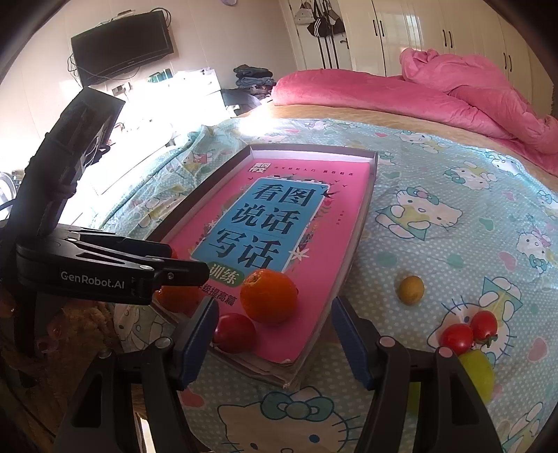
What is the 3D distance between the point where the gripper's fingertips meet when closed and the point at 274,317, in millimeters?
22

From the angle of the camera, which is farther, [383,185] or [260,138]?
[260,138]

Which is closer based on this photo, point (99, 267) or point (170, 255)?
point (99, 267)

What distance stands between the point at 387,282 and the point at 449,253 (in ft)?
0.28

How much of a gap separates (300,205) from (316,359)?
0.574 feet

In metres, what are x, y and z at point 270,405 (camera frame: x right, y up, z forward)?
(-0.005, -0.118, 0.124)

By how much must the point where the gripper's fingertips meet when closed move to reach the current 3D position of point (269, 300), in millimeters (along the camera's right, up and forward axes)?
(-6, -1, 12)

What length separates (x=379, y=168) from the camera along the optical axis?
29.3 centimetres

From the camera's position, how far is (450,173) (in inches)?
10.16

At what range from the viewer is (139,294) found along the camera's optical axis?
0.09 m

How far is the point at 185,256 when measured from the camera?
0.24 m

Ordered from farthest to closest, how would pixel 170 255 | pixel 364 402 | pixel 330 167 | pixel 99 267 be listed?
pixel 330 167 > pixel 170 255 > pixel 364 402 > pixel 99 267

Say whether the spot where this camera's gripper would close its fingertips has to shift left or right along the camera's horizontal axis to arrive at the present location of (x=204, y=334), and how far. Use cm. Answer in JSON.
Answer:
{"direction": "left", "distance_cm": 3.5}

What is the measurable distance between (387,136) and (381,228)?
0.30 meters

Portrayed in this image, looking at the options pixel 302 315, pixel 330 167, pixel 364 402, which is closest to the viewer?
pixel 364 402

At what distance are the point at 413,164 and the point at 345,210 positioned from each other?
0.19 metres

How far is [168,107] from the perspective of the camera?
1.05 m

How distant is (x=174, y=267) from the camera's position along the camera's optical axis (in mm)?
130

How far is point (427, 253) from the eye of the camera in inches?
7.02

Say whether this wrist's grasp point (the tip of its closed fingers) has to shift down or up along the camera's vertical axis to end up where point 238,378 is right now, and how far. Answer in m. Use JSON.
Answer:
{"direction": "down", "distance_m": 0.070}

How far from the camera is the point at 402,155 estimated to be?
313mm

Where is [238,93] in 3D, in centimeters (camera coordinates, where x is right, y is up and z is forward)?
(-30.1, 118.0, 136.4)

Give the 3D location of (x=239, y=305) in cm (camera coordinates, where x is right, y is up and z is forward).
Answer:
(-3.2, -5.4, 18.1)

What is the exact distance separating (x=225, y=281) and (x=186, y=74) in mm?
1564

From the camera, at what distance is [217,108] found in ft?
4.33

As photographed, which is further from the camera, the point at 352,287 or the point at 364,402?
the point at 352,287

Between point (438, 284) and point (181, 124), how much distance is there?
150.2 cm
